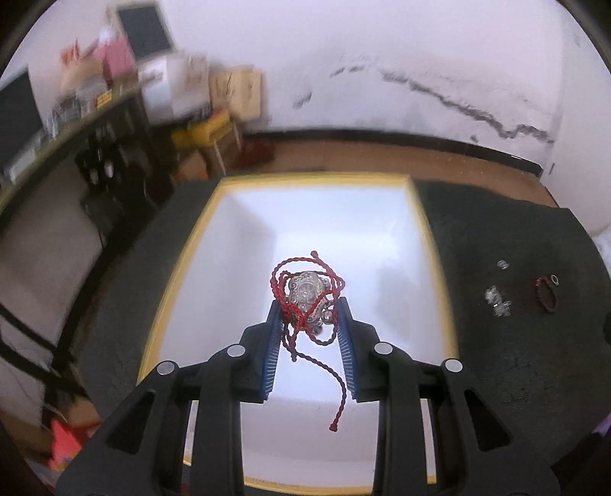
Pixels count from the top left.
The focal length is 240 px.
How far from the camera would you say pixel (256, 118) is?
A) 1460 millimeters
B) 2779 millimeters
A
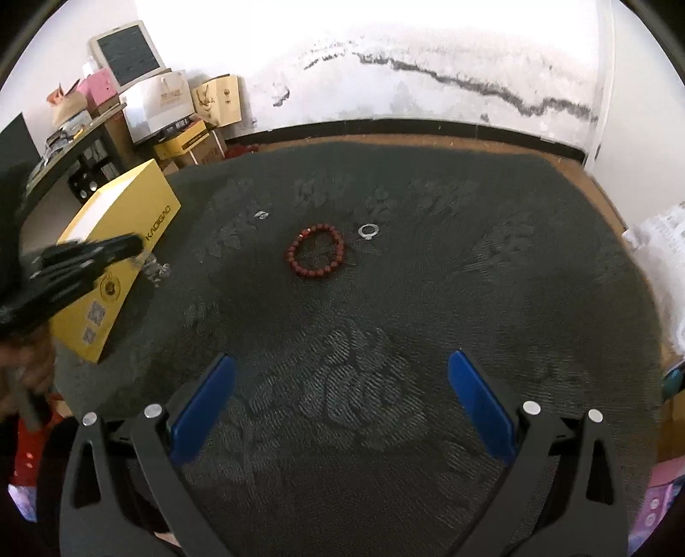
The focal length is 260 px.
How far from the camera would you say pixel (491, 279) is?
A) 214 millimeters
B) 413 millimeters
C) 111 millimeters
A
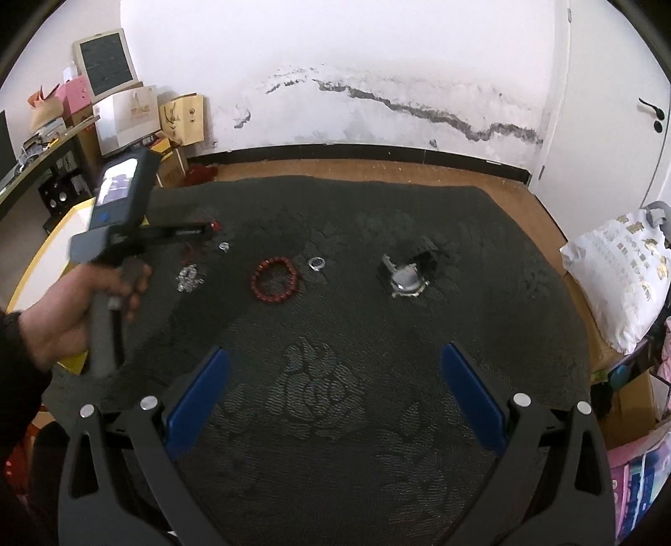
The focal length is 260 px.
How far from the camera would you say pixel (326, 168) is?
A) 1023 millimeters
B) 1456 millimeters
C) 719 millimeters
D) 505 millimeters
B
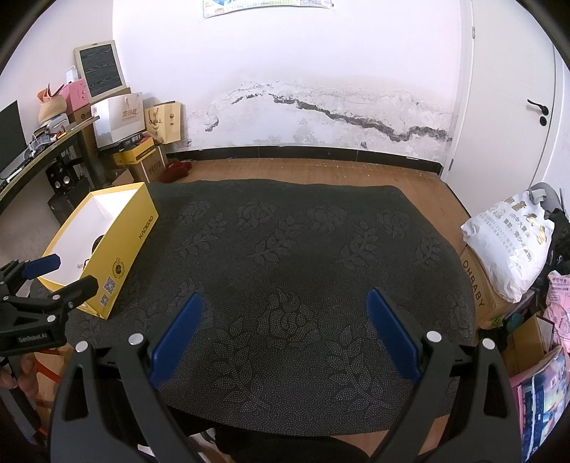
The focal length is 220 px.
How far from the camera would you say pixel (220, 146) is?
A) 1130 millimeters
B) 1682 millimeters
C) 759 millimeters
B
